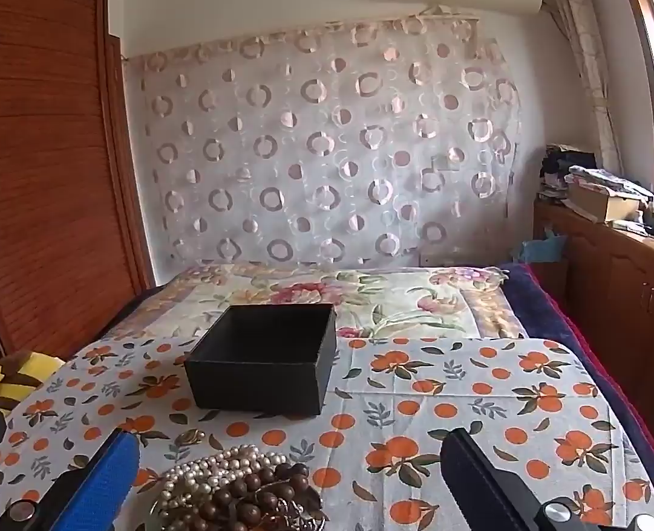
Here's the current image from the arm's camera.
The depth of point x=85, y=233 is 108 cm.
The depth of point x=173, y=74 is 201 cm.
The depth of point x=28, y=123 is 80 cm.
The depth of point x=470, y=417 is 30 cm.
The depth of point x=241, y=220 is 226 cm.
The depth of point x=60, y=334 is 92 cm.
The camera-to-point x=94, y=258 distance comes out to 113 cm.
